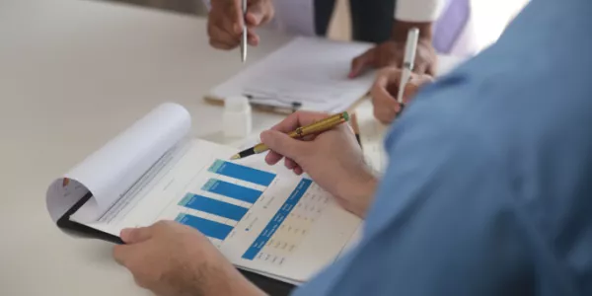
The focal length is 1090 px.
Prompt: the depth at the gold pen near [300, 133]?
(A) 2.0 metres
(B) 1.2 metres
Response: (B)

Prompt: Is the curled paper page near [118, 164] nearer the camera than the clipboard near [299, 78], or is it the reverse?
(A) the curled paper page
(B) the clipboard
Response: (A)

